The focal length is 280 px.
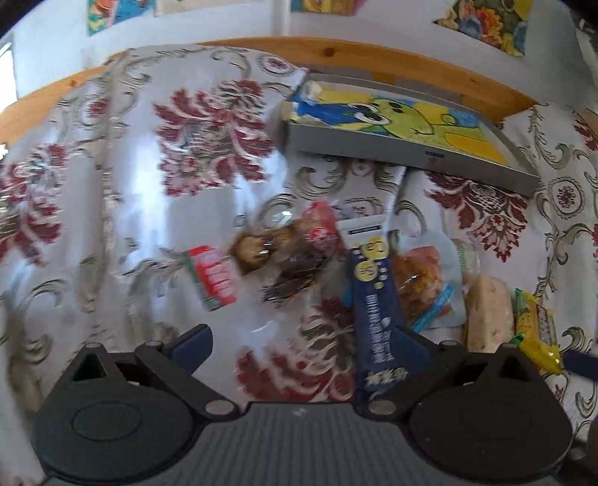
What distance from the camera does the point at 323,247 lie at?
23.4 centimetres

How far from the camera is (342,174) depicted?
0.314m

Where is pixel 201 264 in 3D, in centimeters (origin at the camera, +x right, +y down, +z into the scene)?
(-8.5, 0.5, 22.5)

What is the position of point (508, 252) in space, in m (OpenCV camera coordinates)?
(0.232, -0.008, 0.248)

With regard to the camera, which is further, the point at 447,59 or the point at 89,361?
the point at 447,59

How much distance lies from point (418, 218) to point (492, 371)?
0.723ft

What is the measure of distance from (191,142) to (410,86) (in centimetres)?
41.2

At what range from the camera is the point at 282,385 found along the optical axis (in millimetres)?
176

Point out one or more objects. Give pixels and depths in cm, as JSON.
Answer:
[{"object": "wooden rail", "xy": [336, 52], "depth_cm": 39.5}]

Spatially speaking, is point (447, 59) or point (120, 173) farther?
point (447, 59)

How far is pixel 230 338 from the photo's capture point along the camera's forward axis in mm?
192

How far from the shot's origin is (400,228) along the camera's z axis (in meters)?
0.256

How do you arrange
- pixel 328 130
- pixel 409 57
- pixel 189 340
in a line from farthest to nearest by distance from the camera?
pixel 409 57, pixel 328 130, pixel 189 340

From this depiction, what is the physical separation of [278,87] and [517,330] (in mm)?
398

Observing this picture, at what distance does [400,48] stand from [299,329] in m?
0.562

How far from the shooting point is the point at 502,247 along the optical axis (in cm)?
25.0

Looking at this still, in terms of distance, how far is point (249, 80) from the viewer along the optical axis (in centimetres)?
31.5

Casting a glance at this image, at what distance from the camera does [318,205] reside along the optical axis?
10.21 inches
